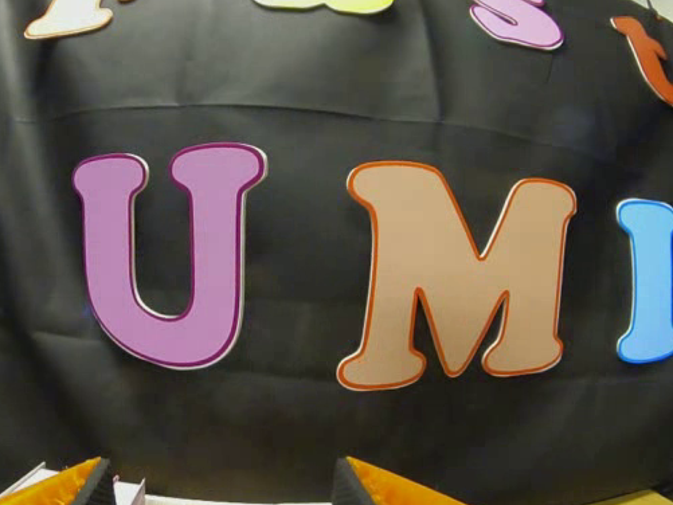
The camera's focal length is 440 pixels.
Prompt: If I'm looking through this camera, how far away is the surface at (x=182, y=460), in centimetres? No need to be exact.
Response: 49 cm

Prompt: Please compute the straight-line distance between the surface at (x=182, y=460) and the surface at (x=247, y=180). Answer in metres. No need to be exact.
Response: 0.42 m

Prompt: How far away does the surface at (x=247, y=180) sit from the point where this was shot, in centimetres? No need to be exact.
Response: 46 cm

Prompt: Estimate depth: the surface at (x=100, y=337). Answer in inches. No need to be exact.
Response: 19 in

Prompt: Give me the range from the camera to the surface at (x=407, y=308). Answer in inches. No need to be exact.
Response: 20 in

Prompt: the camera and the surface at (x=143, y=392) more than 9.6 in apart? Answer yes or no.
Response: Yes

